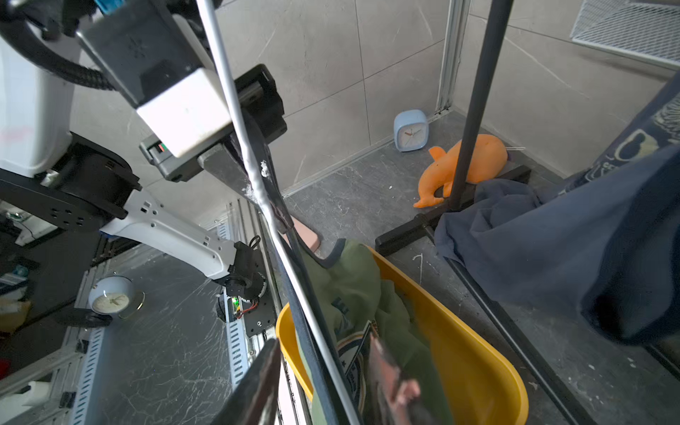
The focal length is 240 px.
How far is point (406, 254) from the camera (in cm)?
53.7
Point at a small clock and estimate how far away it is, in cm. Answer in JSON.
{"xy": [412, 127], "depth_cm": 65.5}
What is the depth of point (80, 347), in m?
0.598
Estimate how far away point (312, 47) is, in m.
0.572
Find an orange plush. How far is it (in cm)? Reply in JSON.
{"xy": [489, 157], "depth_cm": 53.4}
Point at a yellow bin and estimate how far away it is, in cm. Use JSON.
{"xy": [482, 383], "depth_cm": 37.8}
